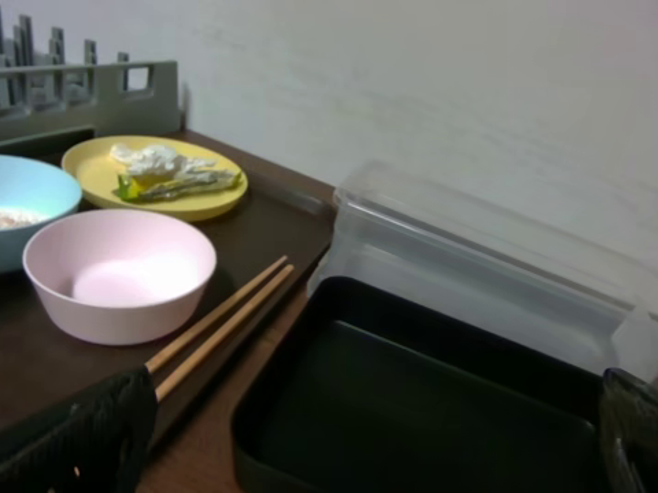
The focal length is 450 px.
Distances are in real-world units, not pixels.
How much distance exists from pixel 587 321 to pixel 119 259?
38.6 cm

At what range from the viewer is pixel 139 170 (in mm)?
467

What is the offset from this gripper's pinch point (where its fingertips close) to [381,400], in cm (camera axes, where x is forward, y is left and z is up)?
(22.9, -3.1, -7.9)

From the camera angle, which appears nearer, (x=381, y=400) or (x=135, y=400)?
(x=135, y=400)

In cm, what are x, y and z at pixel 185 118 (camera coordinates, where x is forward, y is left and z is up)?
(69.2, 21.5, 19.4)

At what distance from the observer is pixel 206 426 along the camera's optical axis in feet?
0.903

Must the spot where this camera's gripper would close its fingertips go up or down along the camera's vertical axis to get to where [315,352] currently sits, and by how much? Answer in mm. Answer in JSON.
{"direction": "down", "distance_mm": 49}

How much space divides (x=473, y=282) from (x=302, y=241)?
7.76 inches

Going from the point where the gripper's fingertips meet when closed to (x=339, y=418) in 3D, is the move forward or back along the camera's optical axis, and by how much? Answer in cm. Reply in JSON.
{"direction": "forward", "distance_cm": 20.8}

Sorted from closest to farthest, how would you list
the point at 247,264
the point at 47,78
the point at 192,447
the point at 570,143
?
the point at 192,447, the point at 247,264, the point at 47,78, the point at 570,143

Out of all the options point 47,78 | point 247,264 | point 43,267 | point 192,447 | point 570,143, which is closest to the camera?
point 192,447

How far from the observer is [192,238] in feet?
1.195

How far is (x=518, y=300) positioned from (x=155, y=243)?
0.989 feet

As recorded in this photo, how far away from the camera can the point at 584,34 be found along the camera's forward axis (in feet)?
1.538

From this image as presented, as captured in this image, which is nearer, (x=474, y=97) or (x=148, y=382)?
(x=148, y=382)

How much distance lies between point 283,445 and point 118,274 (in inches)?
7.43

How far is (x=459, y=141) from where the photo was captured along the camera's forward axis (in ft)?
1.841

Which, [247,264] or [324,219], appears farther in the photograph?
[324,219]

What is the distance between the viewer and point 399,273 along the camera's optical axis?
1.223 feet

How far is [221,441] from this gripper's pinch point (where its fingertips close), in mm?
206

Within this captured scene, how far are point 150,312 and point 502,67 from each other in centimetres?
46.3

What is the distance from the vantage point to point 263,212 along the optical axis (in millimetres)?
518

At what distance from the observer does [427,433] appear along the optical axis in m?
0.308

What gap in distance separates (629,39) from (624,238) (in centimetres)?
23.7

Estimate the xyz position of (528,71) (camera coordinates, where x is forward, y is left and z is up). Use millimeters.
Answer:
(502, -235, 206)

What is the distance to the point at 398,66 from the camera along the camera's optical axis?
55.4 centimetres

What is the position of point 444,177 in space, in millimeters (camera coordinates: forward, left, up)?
(586, -156, 93)
